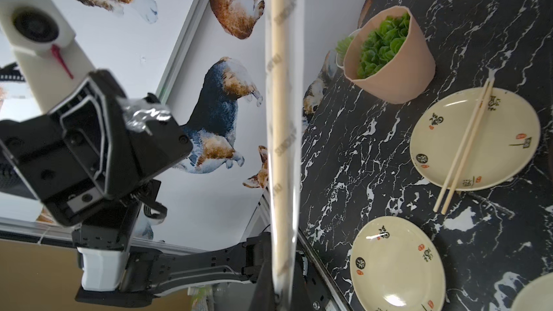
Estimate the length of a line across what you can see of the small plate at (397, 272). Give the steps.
Physical span ≈ 14.6 cm
Edge pixels: (354, 289), (440, 260)
Apparent span = √((440 - 354)² + (289 - 260)²) = 91 px
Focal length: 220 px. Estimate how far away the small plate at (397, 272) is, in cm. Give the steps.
Depth = focal length · physical span / apparent span = 220 · 14.6 / 91 = 35.3 cm
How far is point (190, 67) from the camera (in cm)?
56.6
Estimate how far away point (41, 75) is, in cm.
15.4
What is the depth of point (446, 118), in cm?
36.0
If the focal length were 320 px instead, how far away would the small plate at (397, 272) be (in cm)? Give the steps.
Depth = focal length · physical span / apparent span = 320 · 14.6 / 91 = 51.3 cm
